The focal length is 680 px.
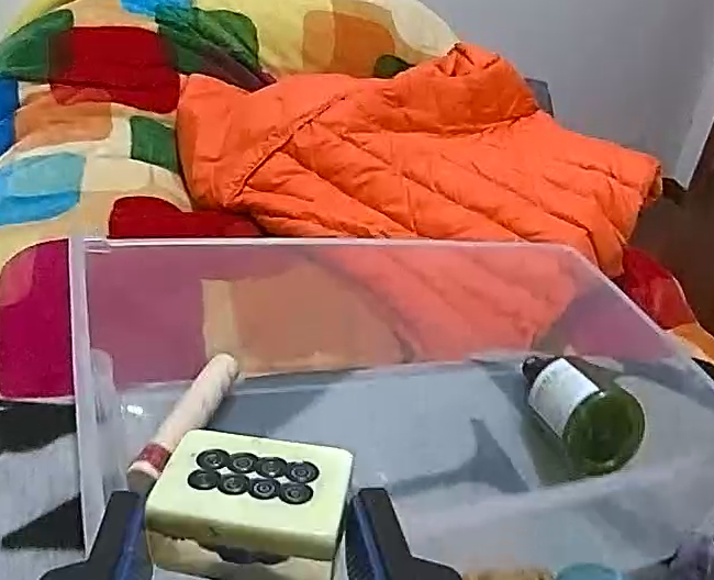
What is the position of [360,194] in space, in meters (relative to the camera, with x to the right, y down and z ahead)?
(0.004, -0.085, 0.605)

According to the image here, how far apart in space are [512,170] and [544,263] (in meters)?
0.310

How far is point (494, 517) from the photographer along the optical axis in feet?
0.591

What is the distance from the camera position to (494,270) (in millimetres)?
346

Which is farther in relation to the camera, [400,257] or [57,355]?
[57,355]

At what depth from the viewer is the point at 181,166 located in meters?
0.676

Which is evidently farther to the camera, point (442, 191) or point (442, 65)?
point (442, 65)

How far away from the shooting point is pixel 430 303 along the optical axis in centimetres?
34.0

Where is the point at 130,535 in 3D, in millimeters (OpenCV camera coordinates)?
(-34, 38, 95)

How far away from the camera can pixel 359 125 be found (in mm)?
637

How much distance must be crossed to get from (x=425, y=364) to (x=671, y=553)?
16.3 centimetres

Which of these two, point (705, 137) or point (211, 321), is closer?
point (211, 321)

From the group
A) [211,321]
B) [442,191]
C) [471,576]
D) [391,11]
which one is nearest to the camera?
[471,576]

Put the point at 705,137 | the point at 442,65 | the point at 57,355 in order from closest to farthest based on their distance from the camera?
1. the point at 57,355
2. the point at 442,65
3. the point at 705,137

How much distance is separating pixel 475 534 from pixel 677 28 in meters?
2.413

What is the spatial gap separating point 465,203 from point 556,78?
1.680 m

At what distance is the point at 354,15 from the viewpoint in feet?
2.961

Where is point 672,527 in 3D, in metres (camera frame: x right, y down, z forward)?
(0.137, 0.096, 0.251)

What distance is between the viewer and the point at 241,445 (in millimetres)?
122

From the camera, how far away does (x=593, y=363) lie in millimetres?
338

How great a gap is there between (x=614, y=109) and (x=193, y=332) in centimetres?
226.0

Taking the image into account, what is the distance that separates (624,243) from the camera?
0.641 m

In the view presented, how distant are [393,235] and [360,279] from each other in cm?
26.6
